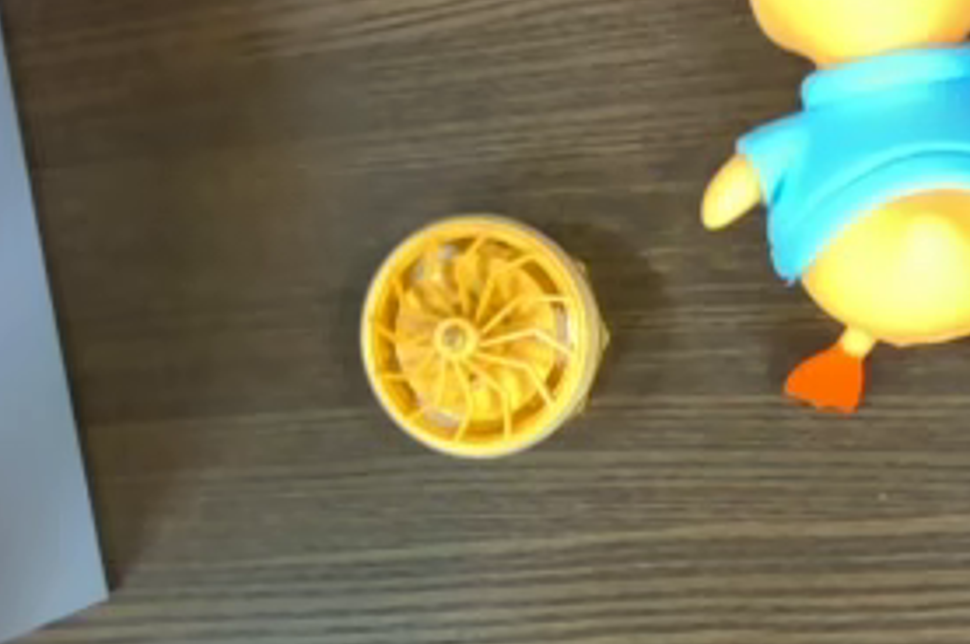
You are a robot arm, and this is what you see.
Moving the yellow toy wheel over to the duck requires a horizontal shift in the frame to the right.
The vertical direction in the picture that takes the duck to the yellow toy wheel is down.
